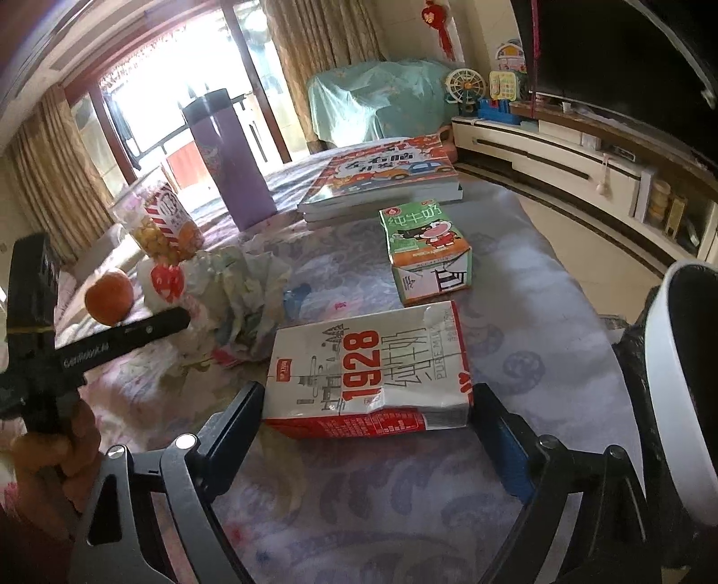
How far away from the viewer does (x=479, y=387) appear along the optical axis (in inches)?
3.94

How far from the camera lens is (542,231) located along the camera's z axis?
0.91m

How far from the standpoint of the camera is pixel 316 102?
1602 mm

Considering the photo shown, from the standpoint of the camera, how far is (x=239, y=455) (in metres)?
0.08

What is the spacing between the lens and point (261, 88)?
158.8cm

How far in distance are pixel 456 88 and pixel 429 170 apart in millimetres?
1510

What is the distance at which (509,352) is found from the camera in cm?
12.5

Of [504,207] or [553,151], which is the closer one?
[504,207]

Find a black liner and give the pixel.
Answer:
(652, 434)

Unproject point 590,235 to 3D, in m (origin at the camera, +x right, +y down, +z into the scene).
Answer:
(0.906, -0.296, 0.811)

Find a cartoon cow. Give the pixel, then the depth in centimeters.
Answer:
(446, 231), 16.7 centimeters

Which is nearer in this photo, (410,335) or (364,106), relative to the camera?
(410,335)

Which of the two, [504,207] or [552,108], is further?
[552,108]

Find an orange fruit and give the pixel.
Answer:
(110, 296)

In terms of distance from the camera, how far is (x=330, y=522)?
0.317 ft

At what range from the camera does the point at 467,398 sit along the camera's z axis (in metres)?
0.09

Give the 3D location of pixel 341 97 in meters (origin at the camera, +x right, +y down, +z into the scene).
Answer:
(-0.151, -1.355, 1.398)

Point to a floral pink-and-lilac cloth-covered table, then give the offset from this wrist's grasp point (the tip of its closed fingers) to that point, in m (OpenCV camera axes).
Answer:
(516, 341), offset (0.078, -0.020, -0.001)

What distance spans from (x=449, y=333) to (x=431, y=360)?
1.4 centimetres

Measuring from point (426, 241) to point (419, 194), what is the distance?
9.5cm

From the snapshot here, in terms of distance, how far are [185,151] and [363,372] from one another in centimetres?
362.8
